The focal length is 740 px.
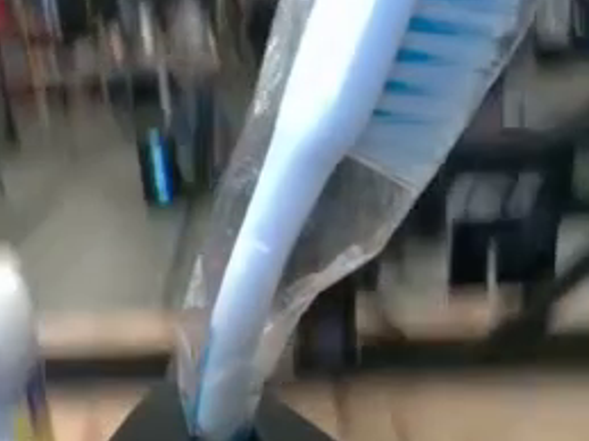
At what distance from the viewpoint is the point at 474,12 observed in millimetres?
87

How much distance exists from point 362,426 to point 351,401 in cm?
4.7

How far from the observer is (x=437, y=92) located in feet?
0.30

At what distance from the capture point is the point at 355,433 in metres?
0.71

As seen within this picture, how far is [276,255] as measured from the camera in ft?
0.30

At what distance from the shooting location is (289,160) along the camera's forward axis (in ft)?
0.29

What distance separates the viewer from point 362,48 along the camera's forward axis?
8.6 centimetres

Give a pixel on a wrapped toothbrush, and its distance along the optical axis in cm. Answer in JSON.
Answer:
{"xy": [321, 169], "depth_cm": 9.0}

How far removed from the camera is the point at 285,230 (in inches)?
3.59

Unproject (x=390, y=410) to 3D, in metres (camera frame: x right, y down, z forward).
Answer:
(0.093, 0.190, 0.754)

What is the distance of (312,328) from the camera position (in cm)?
77.9

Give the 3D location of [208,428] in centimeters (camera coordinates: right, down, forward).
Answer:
(-1.1, 2.6, 9.0)
